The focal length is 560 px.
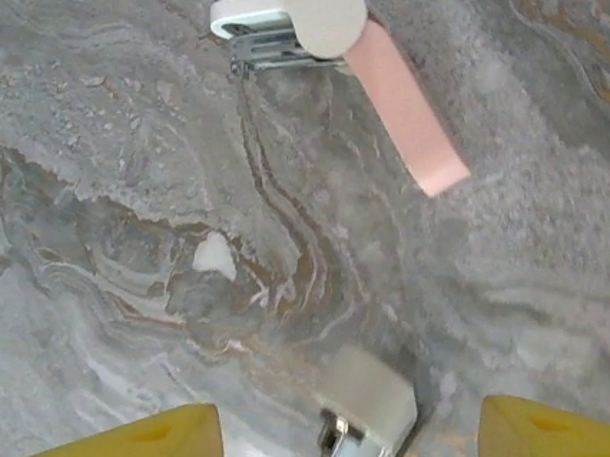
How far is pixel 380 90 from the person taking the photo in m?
0.177

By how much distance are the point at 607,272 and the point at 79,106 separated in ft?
0.769

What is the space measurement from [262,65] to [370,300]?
9.9 cm

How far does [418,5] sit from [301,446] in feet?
0.555

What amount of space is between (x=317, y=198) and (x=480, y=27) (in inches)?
3.30

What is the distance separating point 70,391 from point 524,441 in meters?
0.245

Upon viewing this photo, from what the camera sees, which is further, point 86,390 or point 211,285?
point 86,390

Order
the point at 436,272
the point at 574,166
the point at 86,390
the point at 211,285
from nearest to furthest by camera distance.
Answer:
the point at 574,166 → the point at 436,272 → the point at 211,285 → the point at 86,390

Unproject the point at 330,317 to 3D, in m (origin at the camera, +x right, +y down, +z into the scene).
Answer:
(0.010, 0.033, 0.210)

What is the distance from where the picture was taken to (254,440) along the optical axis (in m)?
0.225

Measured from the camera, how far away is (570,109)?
6.79 inches

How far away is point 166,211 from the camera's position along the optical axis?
244 mm

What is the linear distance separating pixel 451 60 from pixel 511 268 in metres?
0.074

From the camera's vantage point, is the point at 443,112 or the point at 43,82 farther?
the point at 43,82

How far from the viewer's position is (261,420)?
223 mm

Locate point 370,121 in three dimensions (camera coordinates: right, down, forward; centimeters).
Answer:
(2.4, -3.9, 20.3)

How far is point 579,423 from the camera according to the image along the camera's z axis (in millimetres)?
77

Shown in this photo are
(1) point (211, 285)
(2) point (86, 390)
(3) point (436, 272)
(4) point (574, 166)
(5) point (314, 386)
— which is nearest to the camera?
(4) point (574, 166)

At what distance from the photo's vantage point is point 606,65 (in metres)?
0.168

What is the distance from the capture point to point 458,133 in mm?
188

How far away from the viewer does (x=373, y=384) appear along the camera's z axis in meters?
0.132

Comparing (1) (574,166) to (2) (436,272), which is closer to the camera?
(1) (574,166)

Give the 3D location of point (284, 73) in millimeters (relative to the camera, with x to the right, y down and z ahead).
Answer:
(-8, -61, 219)
